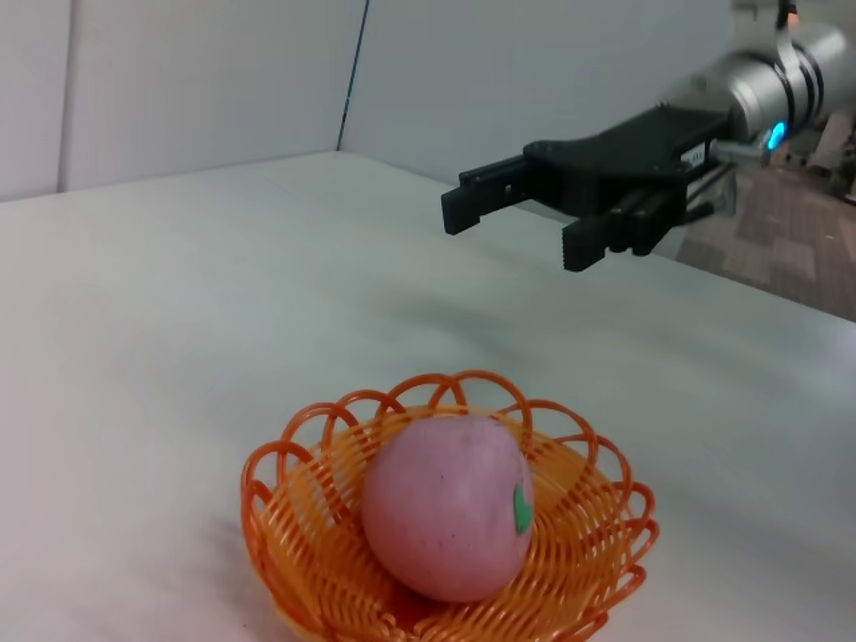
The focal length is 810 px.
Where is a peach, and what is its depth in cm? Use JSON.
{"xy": [450, 506], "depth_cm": 25.1}
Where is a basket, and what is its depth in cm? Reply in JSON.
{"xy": [301, 535], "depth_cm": 26.6}
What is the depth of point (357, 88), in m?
0.870
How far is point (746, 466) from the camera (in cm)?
42.7
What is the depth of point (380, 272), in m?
0.567
